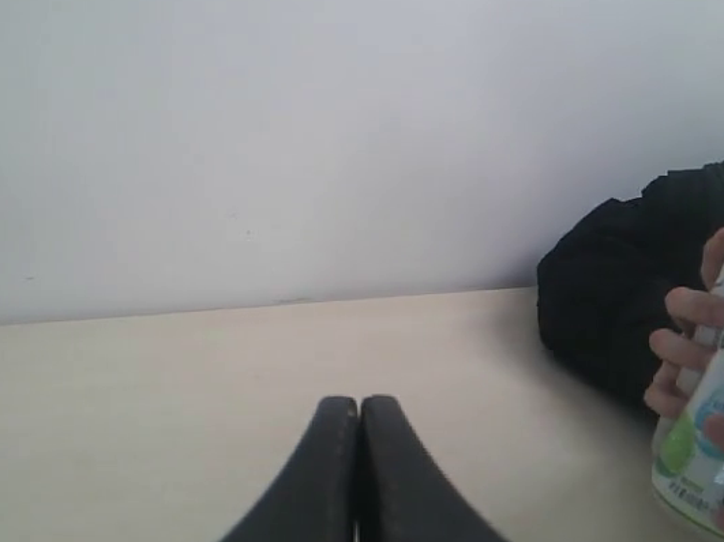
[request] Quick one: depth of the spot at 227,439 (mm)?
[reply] 477 millimeters.
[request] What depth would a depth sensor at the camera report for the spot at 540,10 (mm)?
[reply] 657 millimeters.
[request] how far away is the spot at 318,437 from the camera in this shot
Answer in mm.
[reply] 99 millimeters.
